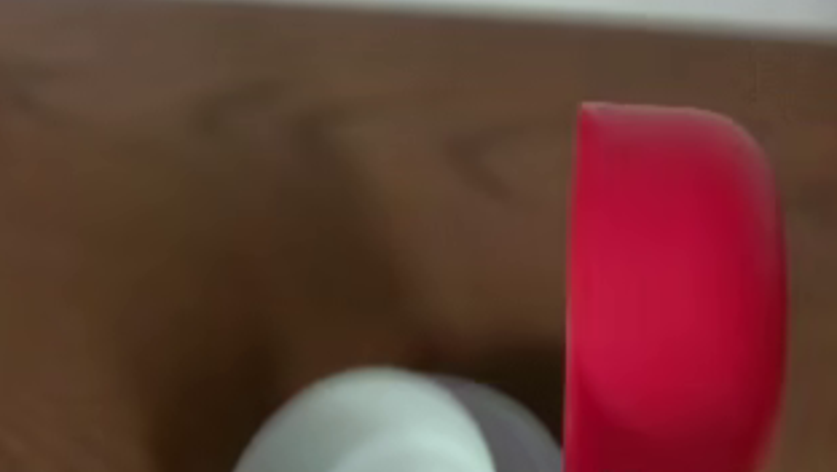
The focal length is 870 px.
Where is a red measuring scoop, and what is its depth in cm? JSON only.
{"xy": [677, 253], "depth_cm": 10.3}
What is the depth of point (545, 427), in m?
0.42
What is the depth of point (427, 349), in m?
0.46
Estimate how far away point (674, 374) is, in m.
0.10
